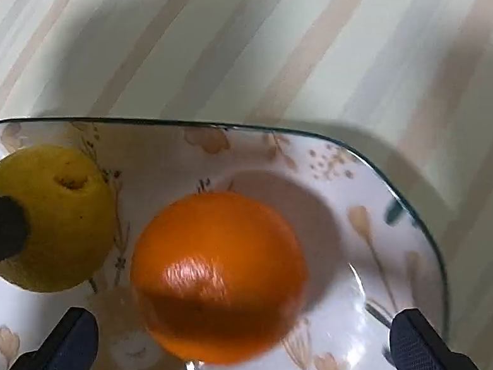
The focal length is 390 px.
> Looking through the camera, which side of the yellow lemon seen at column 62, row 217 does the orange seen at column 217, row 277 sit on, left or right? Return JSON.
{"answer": "right"}
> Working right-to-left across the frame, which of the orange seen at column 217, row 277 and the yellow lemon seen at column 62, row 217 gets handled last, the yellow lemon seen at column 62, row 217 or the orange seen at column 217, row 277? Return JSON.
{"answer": "the yellow lemon"}
